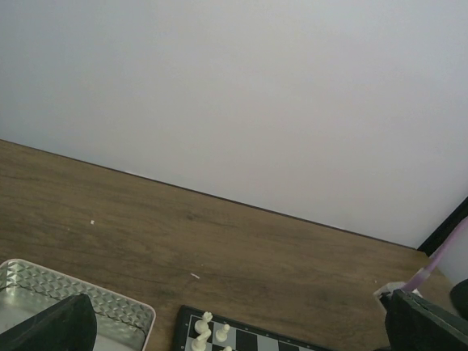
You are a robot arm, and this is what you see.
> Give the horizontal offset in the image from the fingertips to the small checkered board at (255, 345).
Probably 2.0 centimetres to the right.
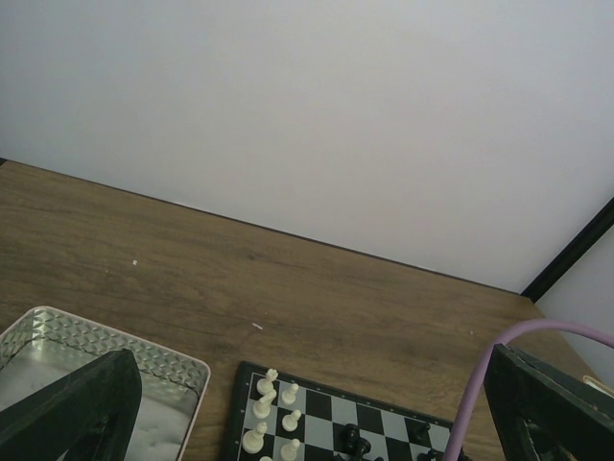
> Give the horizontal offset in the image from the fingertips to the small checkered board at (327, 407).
Probably 1.8 centimetres to the right.
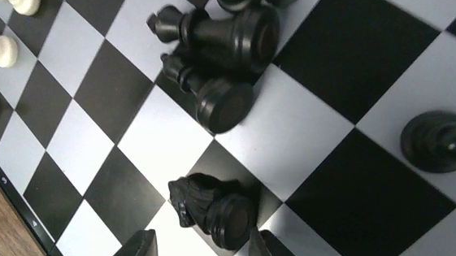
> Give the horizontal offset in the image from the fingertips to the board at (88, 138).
Probably 5.1 centimetres to the left.
